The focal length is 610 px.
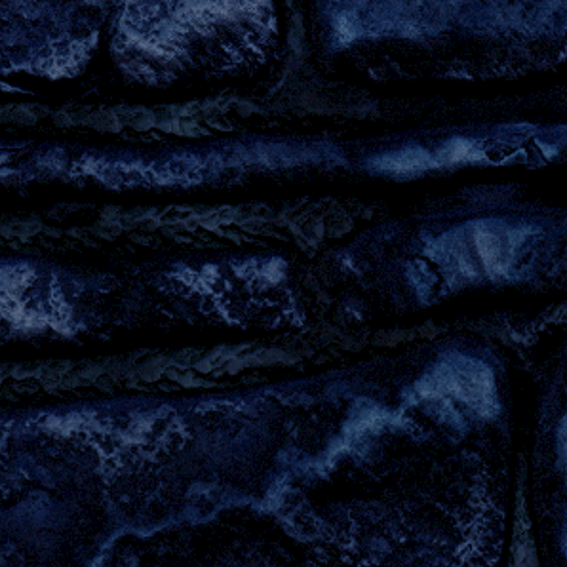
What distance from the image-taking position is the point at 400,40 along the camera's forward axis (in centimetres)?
112

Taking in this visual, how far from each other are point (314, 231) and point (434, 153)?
266mm

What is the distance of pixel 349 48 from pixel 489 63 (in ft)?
0.87

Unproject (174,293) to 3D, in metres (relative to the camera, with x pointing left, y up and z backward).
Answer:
(0.18, -0.02, -1.10)

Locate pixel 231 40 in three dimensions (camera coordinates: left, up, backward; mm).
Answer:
(81, 409, -1105)

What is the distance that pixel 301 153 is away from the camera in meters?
1.11

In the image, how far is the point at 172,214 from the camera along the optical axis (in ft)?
3.61

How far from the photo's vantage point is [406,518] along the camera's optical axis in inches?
44.2

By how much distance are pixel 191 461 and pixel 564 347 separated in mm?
746

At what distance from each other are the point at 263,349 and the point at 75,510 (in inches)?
17.0

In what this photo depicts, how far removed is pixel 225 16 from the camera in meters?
1.11

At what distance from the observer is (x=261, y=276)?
1107 mm

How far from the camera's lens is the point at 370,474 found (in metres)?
1.12

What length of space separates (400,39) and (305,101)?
0.68ft

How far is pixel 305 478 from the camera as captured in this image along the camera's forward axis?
3.65 feet

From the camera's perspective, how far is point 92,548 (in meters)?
1.09

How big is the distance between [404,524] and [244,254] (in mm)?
596

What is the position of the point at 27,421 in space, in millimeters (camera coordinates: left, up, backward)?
(429, -241, -1089)
